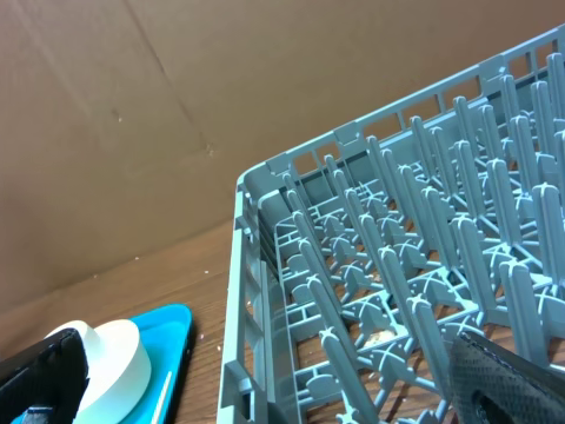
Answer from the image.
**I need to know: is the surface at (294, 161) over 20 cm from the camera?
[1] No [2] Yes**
2

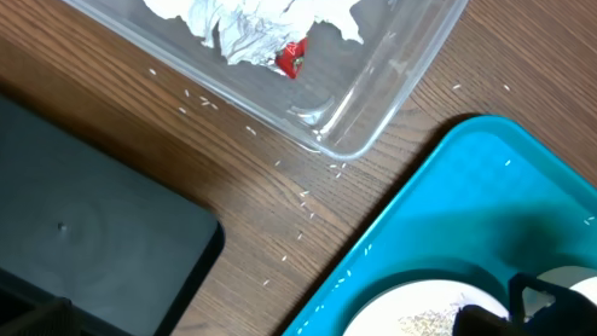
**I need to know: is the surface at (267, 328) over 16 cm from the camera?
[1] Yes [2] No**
1

